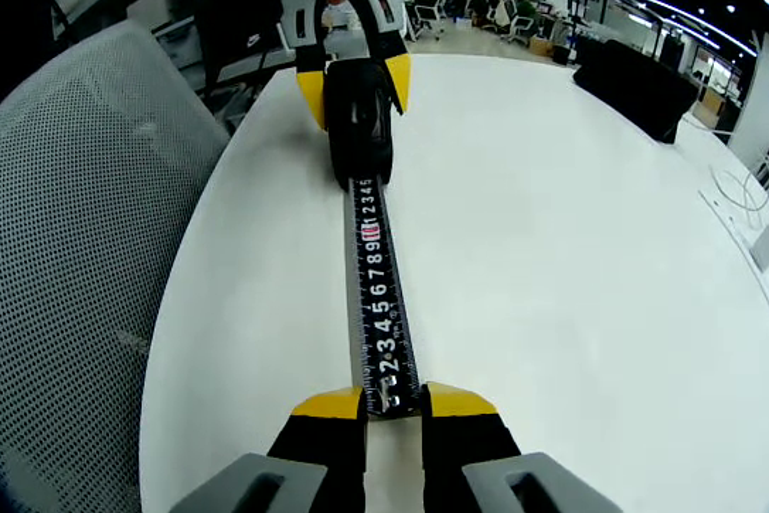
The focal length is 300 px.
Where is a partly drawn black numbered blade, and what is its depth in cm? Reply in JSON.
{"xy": [388, 357], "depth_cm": 12.6}
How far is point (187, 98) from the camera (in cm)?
24.9
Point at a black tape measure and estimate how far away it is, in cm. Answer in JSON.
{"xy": [356, 85], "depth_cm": 17.6}
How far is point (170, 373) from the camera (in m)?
0.128
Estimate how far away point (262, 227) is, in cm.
19.9
